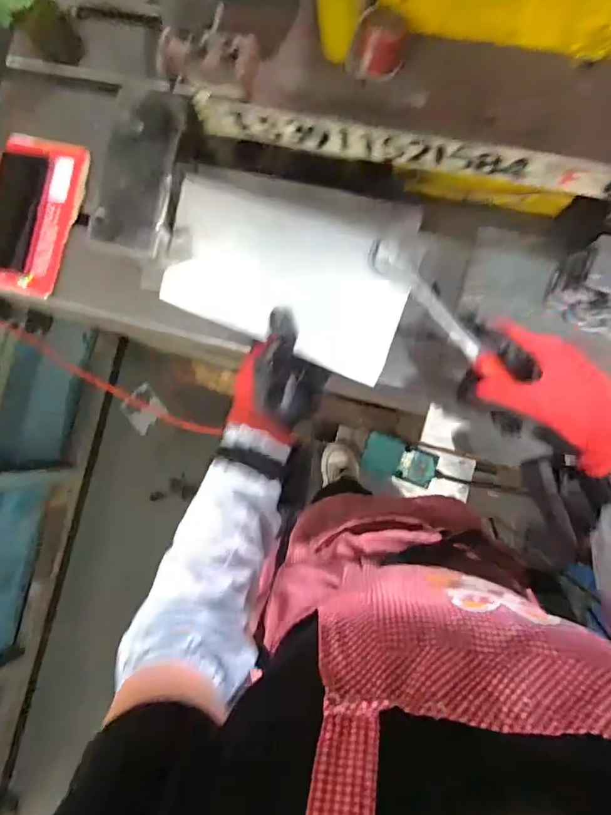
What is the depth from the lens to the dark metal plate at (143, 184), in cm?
47.9
